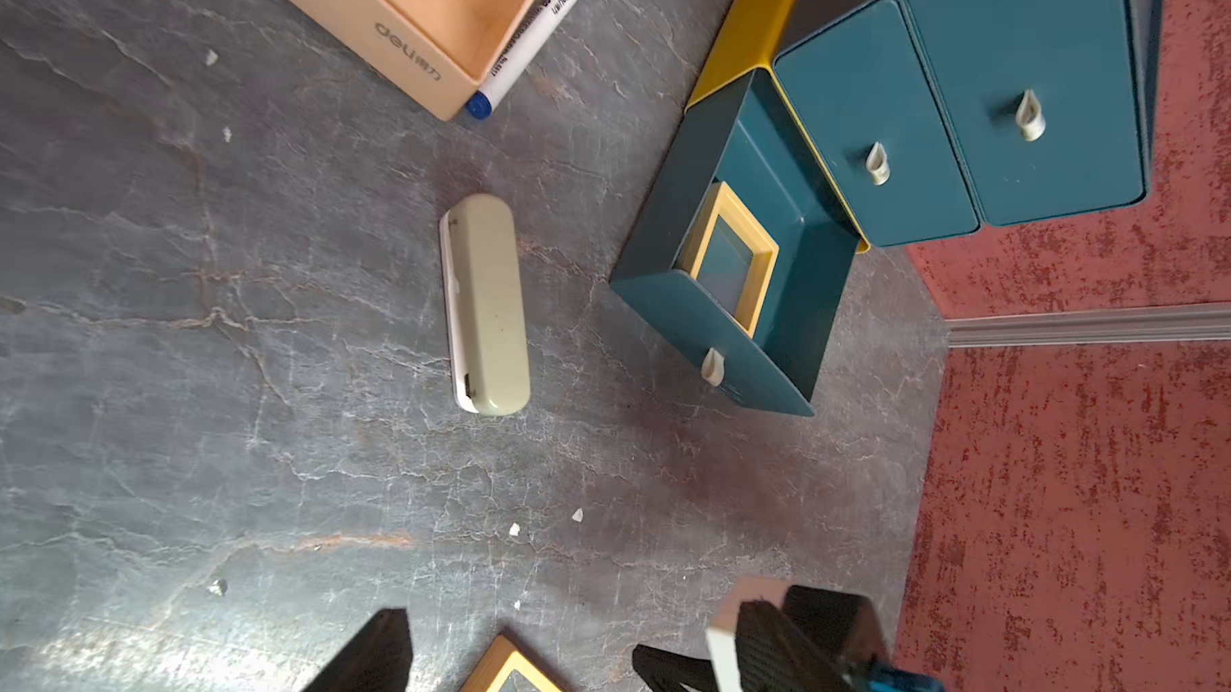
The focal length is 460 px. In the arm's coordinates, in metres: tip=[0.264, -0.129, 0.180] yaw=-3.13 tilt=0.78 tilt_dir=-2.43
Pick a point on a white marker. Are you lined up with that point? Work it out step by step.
White marker: pixel (554, 5)
Spot straight below the gripper: (371, 475)
Offset right in the picture ≈ 0.100 m
Offset up in the picture ≈ 0.257 m
Picture right, in the arm's axes = (cos(yaw), sin(yaw)) = (cos(-3.13), sin(-3.13)) = (-1.000, -0.012)
Picture up, in the arm's axes = (-sin(yaw), cos(yaw)) = (0.012, -1.000)
Move = offset right · picture right + offset up · picture up = 0.100 · (-1.000, -0.012) + 0.257 · (0.012, -1.000) = (-0.097, -0.258) m
New position = tip + move = (0.264, -0.129) + (-0.097, -0.258) = (0.167, -0.387) m
Length of the move = √((-0.097)² + (-0.258)²) = 0.276 m
Lined up (within 0.02 m)? 0.276 ≥ 0.02, so no
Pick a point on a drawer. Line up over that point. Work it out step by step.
Drawer: pixel (853, 81)
Spot straight below the gripper: (371, 475)
Offset right in the picture ≈ 0.255 m
Offset up in the picture ≈ 0.218 m
Picture right, in the arm's axes = (cos(yaw), sin(yaw)) = (cos(-3.13), sin(-3.13)) = (-1.000, -0.012)
Picture up, in the arm's axes = (-sin(yaw), cos(yaw)) = (0.012, -1.000)
Move = offset right · picture right + offset up · picture up = 0.255 · (-1.000, -0.012) + 0.218 · (0.012, -1.000) = (-0.252, -0.221) m
New position = tip + move = (0.264, -0.129) + (-0.252, -0.221) = (0.012, -0.350) m
Length of the move = √((-0.252)² + (-0.221)²) = 0.335 m
Lined up to begin with (within 0.02 m)? 0.335 ≥ 0.02, so no
